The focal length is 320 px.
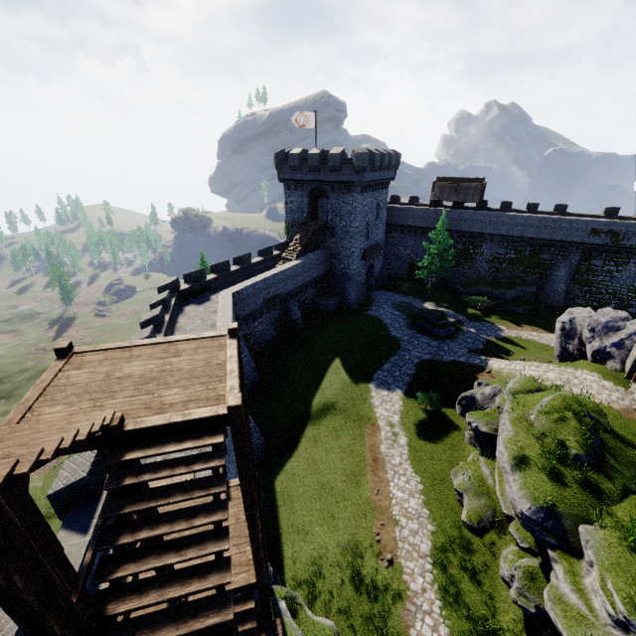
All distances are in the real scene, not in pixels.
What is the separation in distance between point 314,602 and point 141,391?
13755mm

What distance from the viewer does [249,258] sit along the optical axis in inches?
1284

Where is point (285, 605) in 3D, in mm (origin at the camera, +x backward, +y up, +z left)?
(-12023, -10877, 1221)

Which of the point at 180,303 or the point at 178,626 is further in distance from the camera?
the point at 180,303

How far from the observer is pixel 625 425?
52.4ft

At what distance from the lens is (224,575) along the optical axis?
449 centimetres

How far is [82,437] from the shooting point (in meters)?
4.38

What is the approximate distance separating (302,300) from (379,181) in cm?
1661

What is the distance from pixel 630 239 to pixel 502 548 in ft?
123

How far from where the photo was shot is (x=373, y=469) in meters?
19.1

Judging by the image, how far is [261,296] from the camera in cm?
2886

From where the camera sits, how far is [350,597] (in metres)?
13.8

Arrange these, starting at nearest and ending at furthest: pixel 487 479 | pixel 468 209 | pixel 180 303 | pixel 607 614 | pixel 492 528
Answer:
pixel 607 614
pixel 492 528
pixel 487 479
pixel 180 303
pixel 468 209

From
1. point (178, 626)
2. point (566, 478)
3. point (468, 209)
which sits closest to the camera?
point (178, 626)

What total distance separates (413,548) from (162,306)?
64.5 feet

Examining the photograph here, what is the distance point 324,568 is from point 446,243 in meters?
33.7

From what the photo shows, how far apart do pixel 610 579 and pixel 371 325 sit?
2578cm

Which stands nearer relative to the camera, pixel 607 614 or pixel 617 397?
pixel 607 614

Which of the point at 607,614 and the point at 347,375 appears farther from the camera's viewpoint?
the point at 347,375

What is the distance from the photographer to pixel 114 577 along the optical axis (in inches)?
170

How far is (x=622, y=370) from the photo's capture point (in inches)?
807

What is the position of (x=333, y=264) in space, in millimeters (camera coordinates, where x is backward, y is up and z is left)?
(-38938, 6510, -1886)

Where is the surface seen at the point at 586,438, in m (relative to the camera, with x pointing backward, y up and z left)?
(-13.74, -5.22, -11.62)
